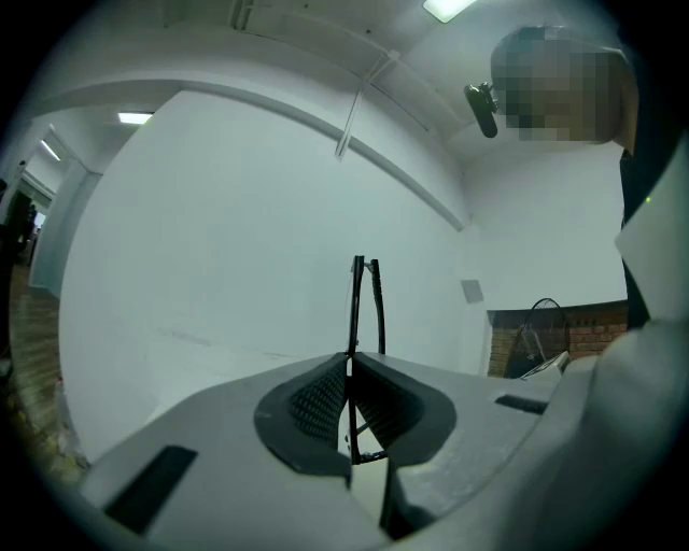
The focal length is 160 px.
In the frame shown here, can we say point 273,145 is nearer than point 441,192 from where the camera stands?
Yes

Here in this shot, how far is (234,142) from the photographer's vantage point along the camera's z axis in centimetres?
49.5

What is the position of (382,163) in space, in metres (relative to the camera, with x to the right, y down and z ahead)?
(0.223, -0.680, 0.871)

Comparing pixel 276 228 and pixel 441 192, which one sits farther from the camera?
pixel 441 192

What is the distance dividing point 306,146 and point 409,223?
2.352ft

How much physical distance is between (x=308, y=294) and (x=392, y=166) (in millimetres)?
906

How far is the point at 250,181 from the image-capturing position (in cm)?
52.8

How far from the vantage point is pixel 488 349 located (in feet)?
3.41

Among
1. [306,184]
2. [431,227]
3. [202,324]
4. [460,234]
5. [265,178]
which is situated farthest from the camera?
[460,234]

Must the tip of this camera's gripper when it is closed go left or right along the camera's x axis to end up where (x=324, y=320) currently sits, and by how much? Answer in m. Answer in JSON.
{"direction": "left", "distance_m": 0.092}

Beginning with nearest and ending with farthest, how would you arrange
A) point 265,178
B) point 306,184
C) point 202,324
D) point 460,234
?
point 202,324 < point 265,178 < point 306,184 < point 460,234

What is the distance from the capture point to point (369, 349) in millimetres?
694

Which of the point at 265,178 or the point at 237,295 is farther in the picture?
the point at 265,178

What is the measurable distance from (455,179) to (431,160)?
0.47 m

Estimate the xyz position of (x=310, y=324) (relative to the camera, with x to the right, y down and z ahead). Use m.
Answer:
(-0.134, 0.190, 0.587)

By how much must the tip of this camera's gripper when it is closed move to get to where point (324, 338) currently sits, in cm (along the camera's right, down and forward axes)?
(-9.3, 19.9, 49.6)

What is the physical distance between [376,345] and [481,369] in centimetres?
110.0

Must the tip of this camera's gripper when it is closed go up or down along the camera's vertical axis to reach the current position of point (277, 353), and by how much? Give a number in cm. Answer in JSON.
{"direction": "down", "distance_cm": 22.8}

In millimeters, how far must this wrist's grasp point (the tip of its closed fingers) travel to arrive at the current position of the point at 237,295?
523

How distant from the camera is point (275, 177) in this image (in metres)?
0.58

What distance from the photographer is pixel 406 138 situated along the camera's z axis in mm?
1019

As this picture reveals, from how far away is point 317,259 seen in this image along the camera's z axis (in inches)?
24.85

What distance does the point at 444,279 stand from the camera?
1.06 m

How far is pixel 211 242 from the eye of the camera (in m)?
0.45

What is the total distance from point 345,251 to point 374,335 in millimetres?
404

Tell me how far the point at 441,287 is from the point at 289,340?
3.314 ft

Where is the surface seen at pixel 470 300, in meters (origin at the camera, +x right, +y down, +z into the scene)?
(1.053, 0.228, 1.170)
